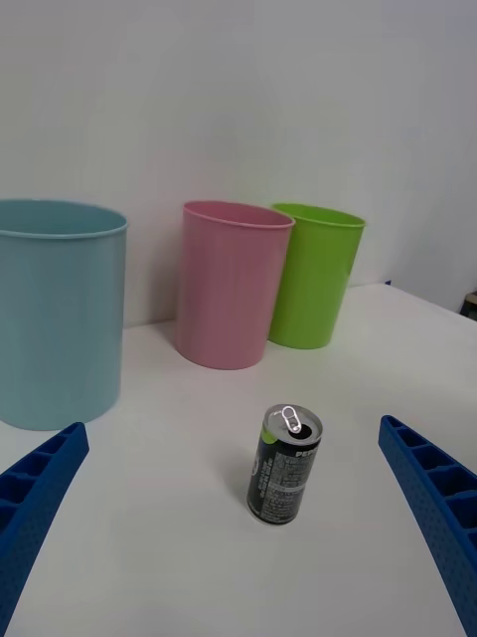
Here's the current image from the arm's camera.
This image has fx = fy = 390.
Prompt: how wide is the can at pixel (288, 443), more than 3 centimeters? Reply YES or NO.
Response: YES

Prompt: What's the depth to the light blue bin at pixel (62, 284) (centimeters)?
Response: 36.2 centimeters

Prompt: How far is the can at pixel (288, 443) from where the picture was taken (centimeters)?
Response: 32.3 centimeters

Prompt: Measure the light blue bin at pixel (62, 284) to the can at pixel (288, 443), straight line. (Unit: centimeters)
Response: 24.9 centimeters

